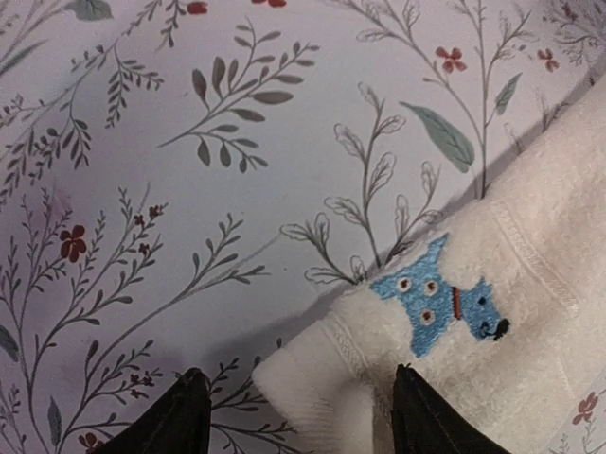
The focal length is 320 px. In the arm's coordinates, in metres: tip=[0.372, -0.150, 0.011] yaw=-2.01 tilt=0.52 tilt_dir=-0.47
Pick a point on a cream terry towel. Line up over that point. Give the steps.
Cream terry towel: at (493, 307)
Going straight down, the gripper lands at: (300, 381)
Offset right in the picture ~ 0.067 m
Offset up in the picture ~ 0.022 m
Picture right, in the arm's axes = (cos(yaw), sin(yaw)) = (cos(-2.01), sin(-2.01)) = (-0.425, -0.905)
Picture up, in the arm's axes = (-sin(yaw), cos(yaw)) = (0.905, -0.425)
Move = offset right * picture right + offset up * picture up = 0.067 * (-0.425, -0.905) + 0.022 * (0.905, -0.425) = (-0.009, -0.070) m
New position = tip + move = (0.372, -0.150) + (-0.009, -0.070) = (0.363, -0.220) m
Distance to move = sqrt((-0.009)**2 + (-0.070)**2) = 0.071 m
Lined up before the move (within 0.02 m)? 0.071 >= 0.02, so no
